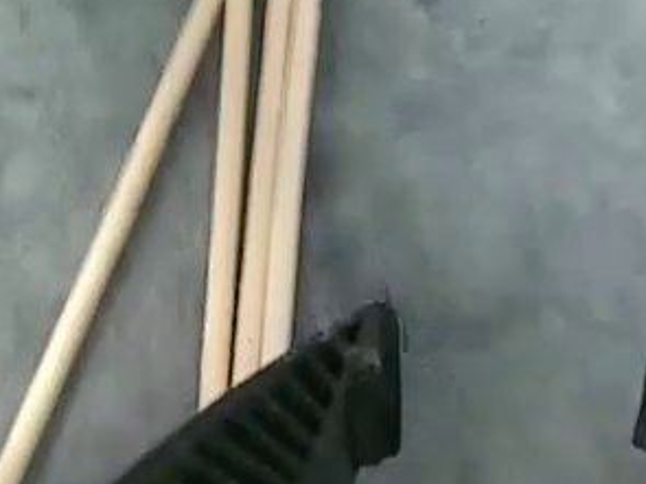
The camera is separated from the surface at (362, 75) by 23.6cm.
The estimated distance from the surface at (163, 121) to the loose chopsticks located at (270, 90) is 2.6cm.
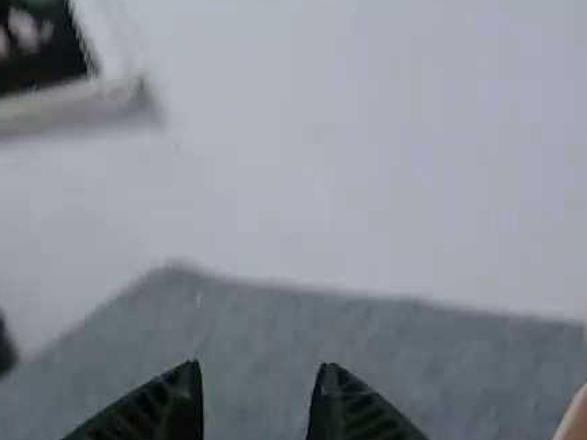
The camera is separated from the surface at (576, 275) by 49.3cm.
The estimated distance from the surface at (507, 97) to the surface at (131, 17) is 34.6cm.
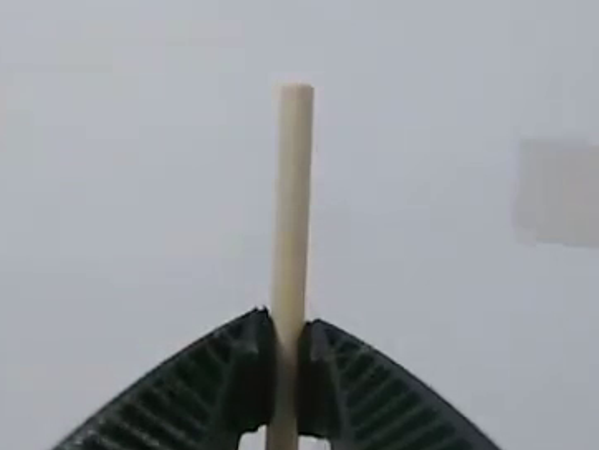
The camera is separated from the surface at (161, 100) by 44.2cm.
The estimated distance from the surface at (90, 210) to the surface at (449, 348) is 22.0cm.
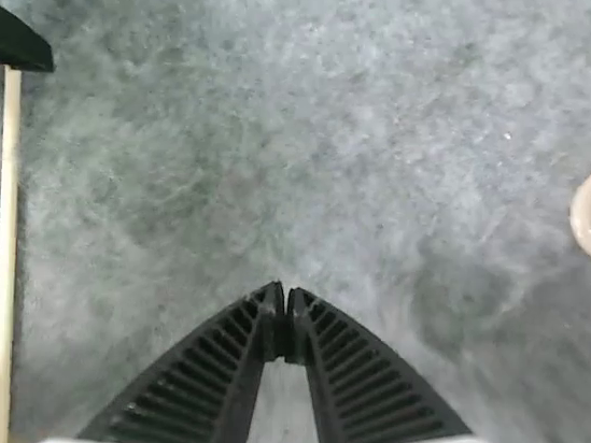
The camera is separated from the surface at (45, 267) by 21.1cm.
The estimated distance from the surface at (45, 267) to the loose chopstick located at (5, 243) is 2.0cm.
